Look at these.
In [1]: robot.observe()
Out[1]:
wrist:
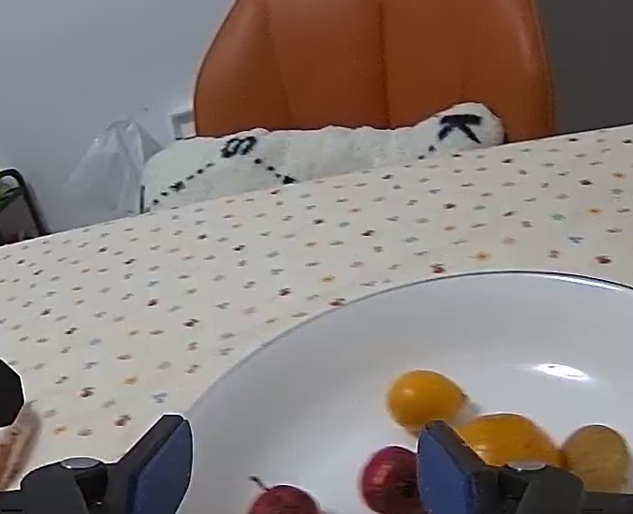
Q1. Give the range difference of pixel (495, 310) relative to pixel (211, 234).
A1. Roughly -22.1 centimeters.

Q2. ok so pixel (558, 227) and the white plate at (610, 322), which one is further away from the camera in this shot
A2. Pixel (558, 227).

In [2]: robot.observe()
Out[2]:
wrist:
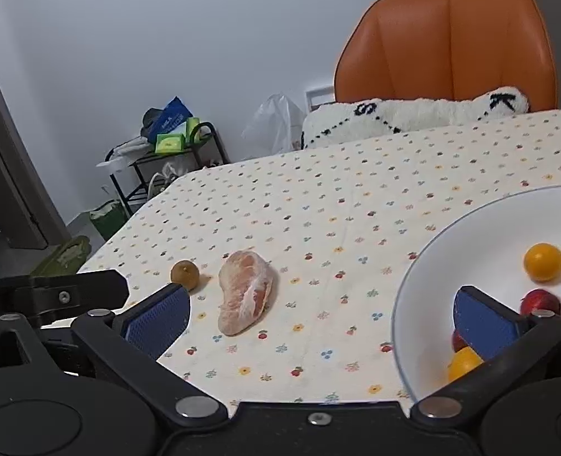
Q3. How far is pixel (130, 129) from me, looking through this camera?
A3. Roughly 218.6 centimeters.

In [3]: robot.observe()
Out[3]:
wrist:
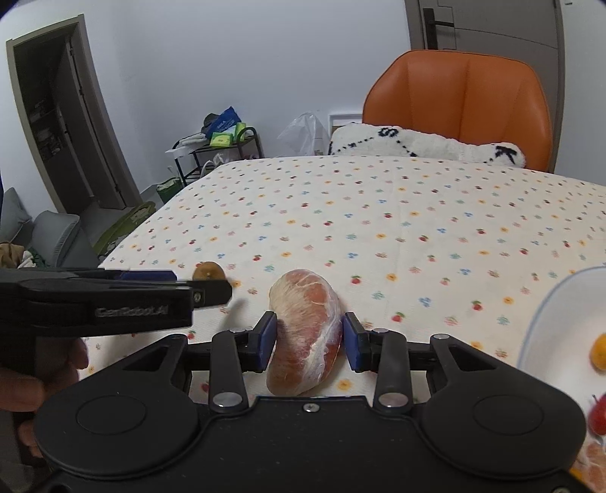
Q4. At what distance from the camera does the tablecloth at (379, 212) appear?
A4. Roughly 26.3 centimeters.

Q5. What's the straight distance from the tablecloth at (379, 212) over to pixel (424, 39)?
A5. Roughly 138.3 centimeters.

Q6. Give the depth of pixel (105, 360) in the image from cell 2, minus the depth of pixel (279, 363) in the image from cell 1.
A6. -20.5 centimeters.

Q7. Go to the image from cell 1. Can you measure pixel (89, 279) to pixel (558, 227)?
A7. Roughly 31.9 centimeters.

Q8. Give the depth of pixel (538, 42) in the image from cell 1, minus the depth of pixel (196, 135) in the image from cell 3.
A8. -103.1 centimeters.

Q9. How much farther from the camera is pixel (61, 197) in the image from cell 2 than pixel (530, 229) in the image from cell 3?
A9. 240.1 centimeters.

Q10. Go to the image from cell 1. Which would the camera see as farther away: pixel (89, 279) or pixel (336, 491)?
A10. Pixel (89, 279).

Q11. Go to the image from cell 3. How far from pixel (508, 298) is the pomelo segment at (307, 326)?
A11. Roughly 14.1 centimeters.

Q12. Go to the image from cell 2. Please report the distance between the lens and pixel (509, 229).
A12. Roughly 24.1 centimeters.

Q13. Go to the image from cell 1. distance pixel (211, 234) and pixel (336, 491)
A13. Roughly 28.4 centimeters.

